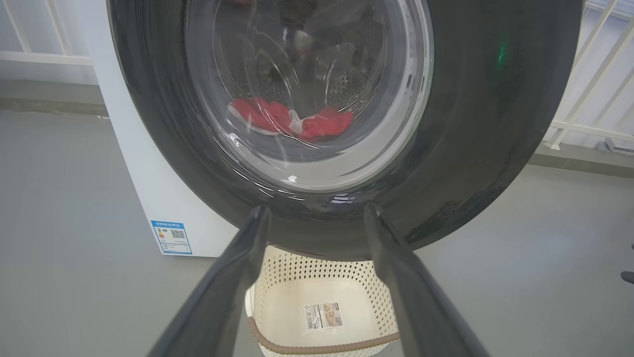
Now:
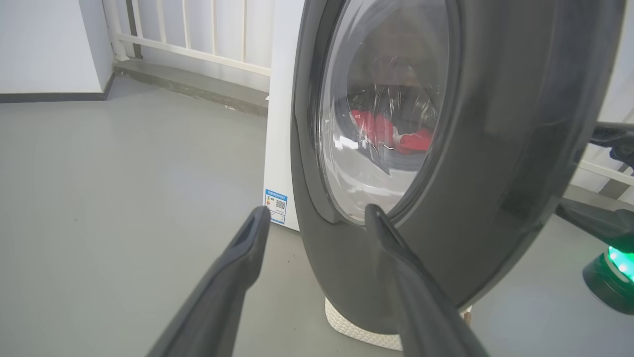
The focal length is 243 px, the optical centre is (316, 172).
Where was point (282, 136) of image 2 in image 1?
[146, 152]
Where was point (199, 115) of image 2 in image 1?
[63, 136]
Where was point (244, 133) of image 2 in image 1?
hidden
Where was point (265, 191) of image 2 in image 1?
[152, 223]
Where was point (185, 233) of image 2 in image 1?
[56, 303]
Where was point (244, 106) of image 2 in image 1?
hidden
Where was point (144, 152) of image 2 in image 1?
out of view
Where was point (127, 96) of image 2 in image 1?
out of view
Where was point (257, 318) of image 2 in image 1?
out of view
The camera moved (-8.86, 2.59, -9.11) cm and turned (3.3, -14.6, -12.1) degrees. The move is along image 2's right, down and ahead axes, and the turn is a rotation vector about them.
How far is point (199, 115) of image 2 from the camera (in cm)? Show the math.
Match in image 1: (63, 136)
Lens distortion: too large to triangulate
Depth by eye ~ 116.8 cm
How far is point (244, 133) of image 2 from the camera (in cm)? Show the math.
Match in image 1: hidden, so can't triangulate
Depth by eye ~ 110.5 cm
